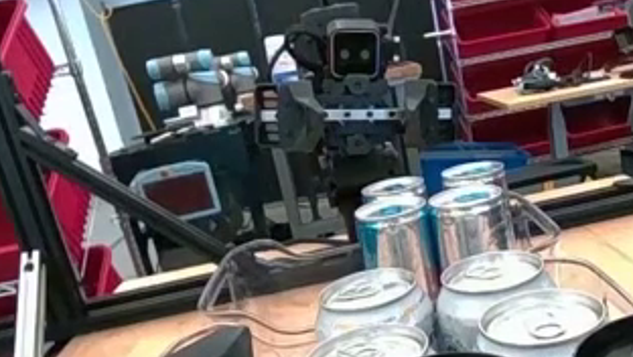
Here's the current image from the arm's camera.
Prompt: Tell me how far into the scene the spot at pixel (550, 43) sits, measured from the camera.
Response: Roughly 3.25 m.

Prompt: Find the depth of the spot at pixel (222, 205).
Response: Roughly 2.89 m.

Prompt: Report the point-to-point distance between the spot at pixel (222, 205) and the spot at pixel (130, 76).
Response: Roughly 1.20 m.

Prompt: How far from the spot at pixel (291, 114) is the spot at pixel (550, 43)?
Response: Roughly 3.00 m.

